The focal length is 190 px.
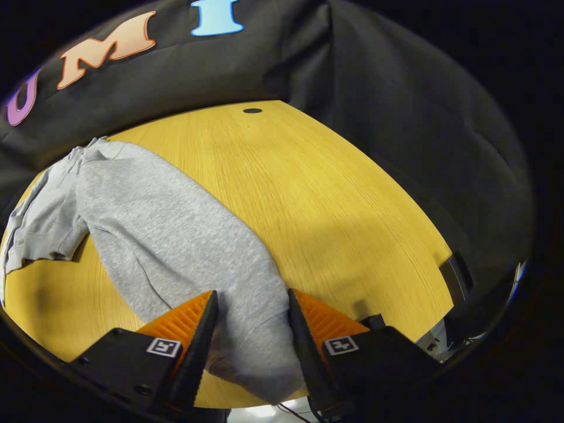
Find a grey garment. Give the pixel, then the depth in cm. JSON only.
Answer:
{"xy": [170, 235], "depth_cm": 16.6}

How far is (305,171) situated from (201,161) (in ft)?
0.521

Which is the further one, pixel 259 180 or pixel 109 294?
pixel 259 180

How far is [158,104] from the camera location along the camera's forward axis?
16.87 inches

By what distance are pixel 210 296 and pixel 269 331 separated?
0.052 metres

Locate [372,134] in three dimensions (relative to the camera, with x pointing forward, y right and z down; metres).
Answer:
(0.611, 0.357, -0.331)

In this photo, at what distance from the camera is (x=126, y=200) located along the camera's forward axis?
0.184 m

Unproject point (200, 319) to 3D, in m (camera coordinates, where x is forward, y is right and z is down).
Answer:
(0.087, -0.046, 0.073)

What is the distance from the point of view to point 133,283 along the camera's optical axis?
12.1 centimetres

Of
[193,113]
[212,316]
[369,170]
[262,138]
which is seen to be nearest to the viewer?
[212,316]

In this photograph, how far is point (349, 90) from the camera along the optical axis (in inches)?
22.66

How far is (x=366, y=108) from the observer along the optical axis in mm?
570

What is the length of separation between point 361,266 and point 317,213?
8.1cm

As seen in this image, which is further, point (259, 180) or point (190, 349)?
point (259, 180)

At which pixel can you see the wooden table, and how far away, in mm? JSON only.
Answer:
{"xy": [346, 194], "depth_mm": 237}

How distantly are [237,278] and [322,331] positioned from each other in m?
0.087

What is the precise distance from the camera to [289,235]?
185 millimetres

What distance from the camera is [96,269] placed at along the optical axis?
0.124m

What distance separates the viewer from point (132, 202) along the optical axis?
184 millimetres
